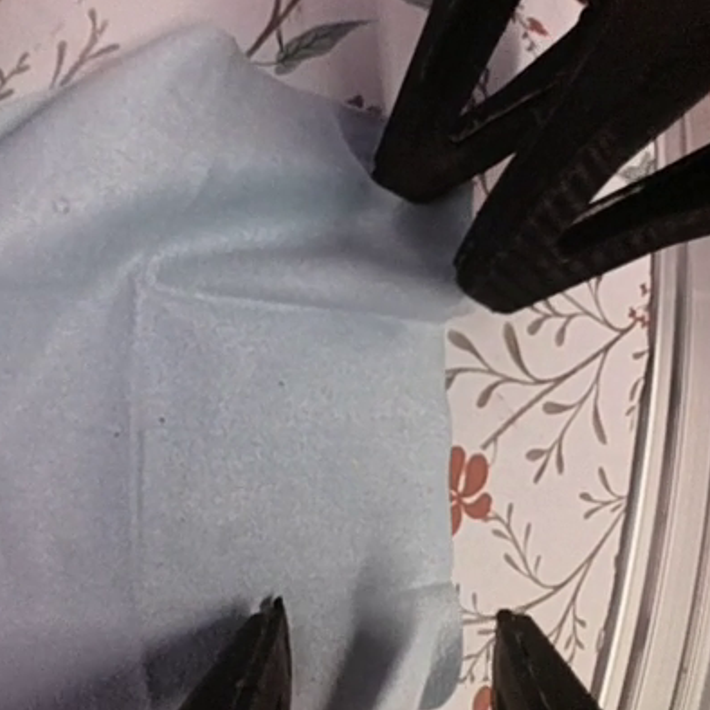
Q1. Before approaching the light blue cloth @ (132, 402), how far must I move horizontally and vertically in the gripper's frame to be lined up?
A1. left: 41 millimetres, up: 37 millimetres

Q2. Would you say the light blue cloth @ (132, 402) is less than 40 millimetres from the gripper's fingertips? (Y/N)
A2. N

